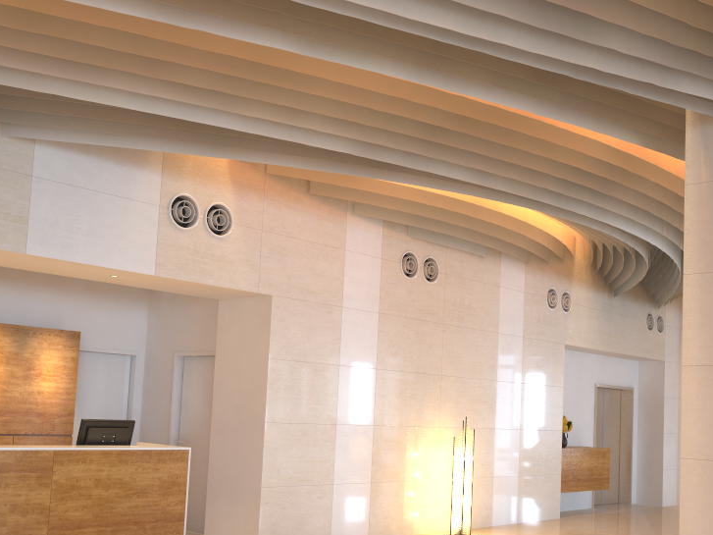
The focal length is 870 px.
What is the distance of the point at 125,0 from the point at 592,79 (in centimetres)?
271

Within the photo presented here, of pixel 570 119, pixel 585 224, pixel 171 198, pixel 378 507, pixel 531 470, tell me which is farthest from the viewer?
pixel 531 470

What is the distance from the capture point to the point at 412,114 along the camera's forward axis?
6880 millimetres

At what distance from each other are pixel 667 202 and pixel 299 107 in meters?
4.46

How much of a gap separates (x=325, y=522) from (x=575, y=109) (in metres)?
5.33

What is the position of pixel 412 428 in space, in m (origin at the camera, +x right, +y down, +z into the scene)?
(0.67, 1.94, 10.37)

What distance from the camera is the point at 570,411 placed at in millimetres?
13966

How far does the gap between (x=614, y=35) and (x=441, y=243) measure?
6.04 meters

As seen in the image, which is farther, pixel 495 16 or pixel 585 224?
pixel 585 224

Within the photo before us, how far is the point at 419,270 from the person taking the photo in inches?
421

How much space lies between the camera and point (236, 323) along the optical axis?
9308 millimetres

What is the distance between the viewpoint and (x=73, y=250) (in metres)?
7.44

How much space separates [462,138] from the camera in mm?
7300

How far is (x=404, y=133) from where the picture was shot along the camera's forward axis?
6.99 meters

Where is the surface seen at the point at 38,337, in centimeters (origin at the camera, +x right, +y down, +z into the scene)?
(-342, 76, 947)

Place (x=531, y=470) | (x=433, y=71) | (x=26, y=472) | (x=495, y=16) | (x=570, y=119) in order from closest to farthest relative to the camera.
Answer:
(x=495, y=16), (x=433, y=71), (x=570, y=119), (x=26, y=472), (x=531, y=470)

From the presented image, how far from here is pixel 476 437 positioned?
11.3 meters

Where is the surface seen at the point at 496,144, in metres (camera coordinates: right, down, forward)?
(1.20, -1.05, 7.51)

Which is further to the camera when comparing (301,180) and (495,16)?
(301,180)

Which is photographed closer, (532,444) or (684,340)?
(684,340)

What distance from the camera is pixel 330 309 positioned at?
9.54m

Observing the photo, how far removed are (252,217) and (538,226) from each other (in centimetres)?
416

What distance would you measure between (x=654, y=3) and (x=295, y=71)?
2600mm
